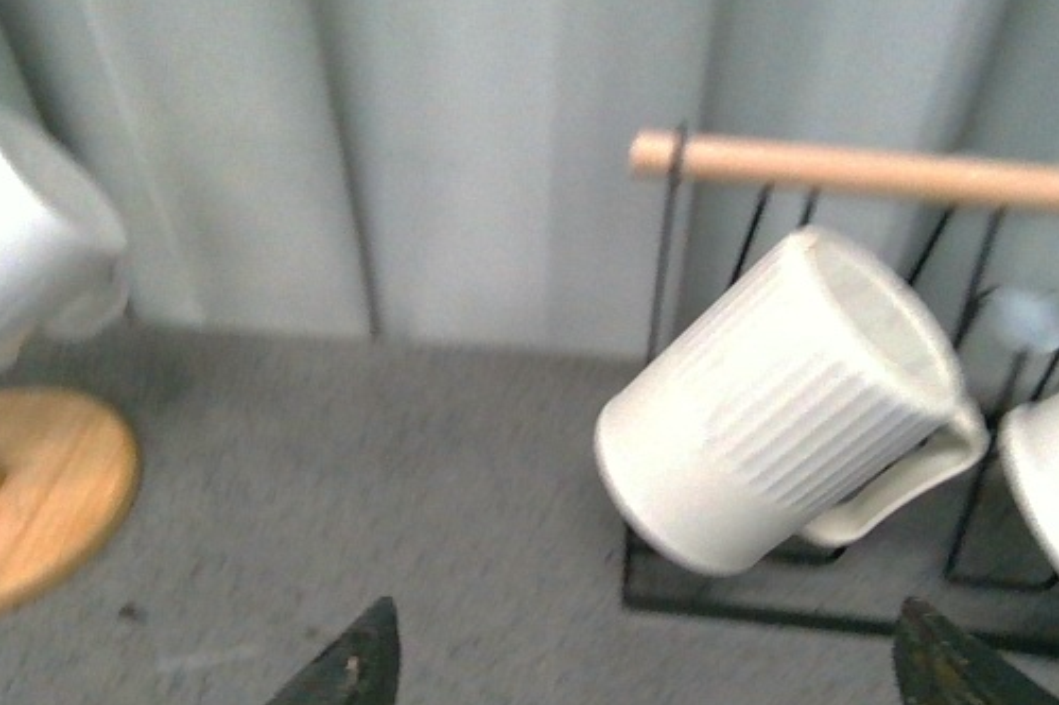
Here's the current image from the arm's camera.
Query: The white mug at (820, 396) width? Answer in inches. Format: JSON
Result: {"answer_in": 4.7}
